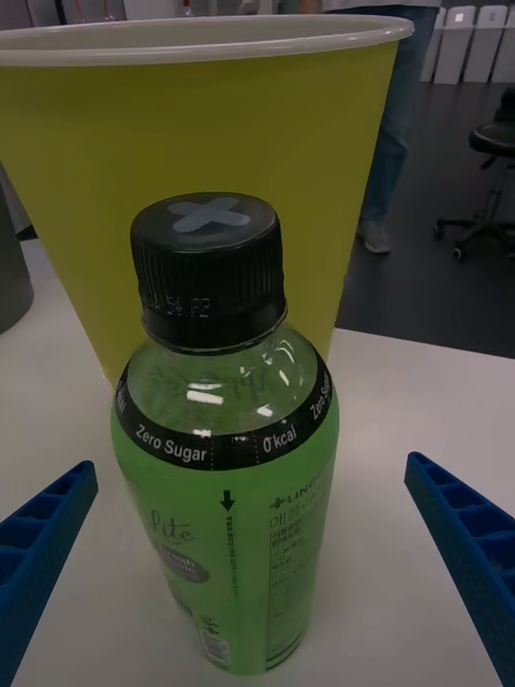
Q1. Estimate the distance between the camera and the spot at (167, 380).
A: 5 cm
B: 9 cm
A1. B

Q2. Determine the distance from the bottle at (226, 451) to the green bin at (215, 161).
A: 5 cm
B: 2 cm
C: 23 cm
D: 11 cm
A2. D

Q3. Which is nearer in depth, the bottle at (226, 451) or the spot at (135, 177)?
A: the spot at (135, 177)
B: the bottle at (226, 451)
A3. B

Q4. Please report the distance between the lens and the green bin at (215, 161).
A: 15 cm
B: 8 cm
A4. A

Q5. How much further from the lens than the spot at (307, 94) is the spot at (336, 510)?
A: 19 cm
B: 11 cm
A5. B

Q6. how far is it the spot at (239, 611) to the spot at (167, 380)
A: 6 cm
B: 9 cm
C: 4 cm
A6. B

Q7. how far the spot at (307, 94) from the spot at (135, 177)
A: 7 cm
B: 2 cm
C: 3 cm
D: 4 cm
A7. A

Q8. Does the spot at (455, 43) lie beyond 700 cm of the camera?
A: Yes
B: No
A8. B

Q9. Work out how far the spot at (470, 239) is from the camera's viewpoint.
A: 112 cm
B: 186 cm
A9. B

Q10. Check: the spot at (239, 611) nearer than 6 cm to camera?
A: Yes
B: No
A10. B

